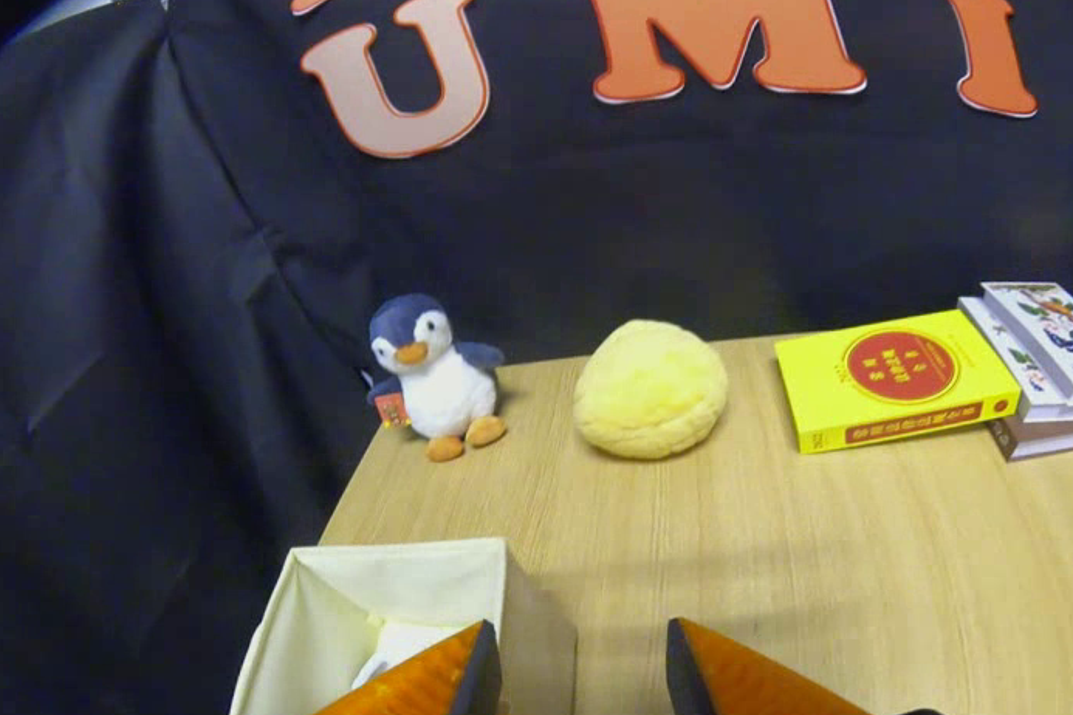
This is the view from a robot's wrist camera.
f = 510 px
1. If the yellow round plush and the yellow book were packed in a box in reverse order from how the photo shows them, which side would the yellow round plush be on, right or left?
Right.
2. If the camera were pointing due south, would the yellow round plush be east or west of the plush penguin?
West.
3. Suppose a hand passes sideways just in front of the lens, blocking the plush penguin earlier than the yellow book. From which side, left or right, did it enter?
Left.
